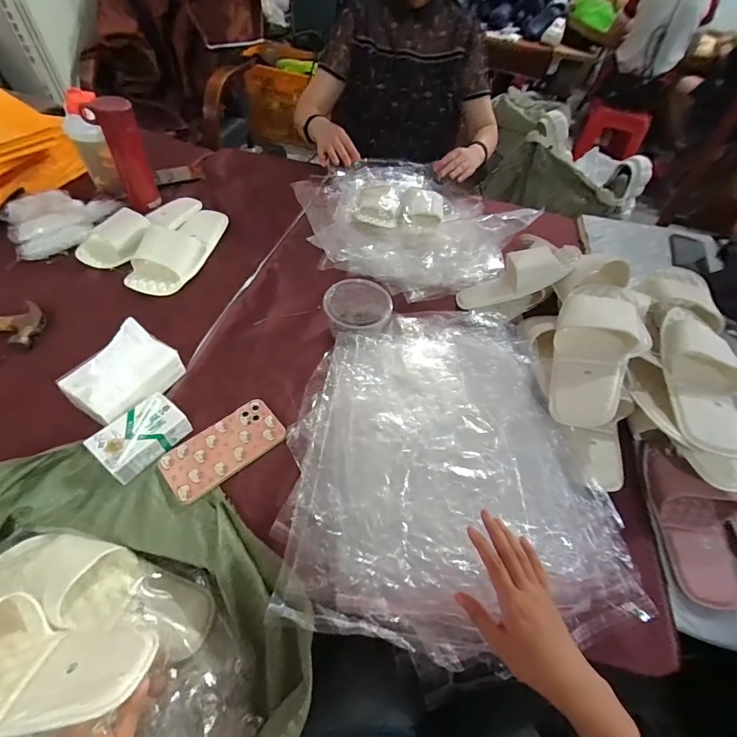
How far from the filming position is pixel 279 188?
87.5cm

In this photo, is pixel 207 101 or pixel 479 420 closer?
pixel 479 420

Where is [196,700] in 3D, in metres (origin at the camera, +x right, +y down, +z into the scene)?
(-0.187, 0.361, 0.409)

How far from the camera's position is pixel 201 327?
64.3 cm

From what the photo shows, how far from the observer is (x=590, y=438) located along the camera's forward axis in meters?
0.57

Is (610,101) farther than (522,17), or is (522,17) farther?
(522,17)

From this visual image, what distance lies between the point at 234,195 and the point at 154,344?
18.13 inches

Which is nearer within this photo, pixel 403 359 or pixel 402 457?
pixel 402 457

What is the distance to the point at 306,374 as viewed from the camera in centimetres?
61.1

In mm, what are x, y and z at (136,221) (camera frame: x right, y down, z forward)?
(-442, -280, 718)

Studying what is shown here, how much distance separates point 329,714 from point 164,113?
1813mm

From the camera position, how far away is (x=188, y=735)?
1.275 feet

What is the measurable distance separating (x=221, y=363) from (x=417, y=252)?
15.24 inches

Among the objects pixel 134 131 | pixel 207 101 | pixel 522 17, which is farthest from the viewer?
pixel 522 17

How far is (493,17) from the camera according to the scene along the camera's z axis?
1819 mm

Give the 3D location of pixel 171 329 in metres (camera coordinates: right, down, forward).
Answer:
(-0.335, -0.067, 0.640)

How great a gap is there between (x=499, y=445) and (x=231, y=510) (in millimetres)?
367

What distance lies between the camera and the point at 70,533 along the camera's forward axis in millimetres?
448

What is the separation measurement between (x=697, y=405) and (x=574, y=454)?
6.94 inches

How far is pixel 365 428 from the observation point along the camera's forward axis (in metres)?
0.52

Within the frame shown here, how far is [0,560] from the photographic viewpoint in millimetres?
426

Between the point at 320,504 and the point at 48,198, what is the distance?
2.699 ft

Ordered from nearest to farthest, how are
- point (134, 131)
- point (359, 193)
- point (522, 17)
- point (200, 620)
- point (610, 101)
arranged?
point (200, 620), point (134, 131), point (359, 193), point (610, 101), point (522, 17)
